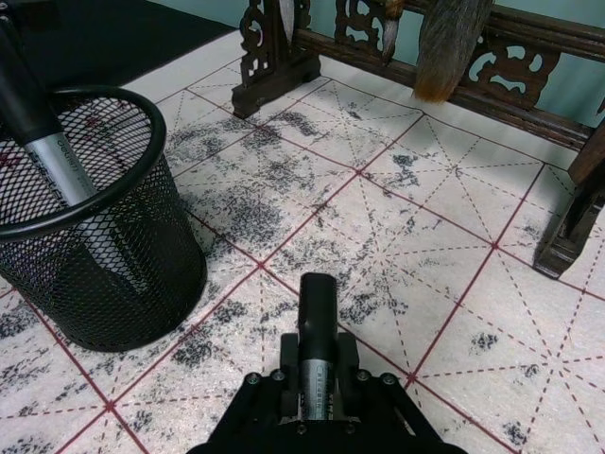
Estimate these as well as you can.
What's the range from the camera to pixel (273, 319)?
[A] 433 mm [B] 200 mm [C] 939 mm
[B]
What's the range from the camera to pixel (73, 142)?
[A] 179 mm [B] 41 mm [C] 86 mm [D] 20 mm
[A]
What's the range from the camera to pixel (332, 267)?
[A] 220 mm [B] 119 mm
[A]
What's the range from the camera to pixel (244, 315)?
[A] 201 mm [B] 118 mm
[A]
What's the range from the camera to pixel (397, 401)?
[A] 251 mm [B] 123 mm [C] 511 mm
[B]
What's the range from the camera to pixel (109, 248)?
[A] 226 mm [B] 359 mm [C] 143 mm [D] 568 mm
[C]
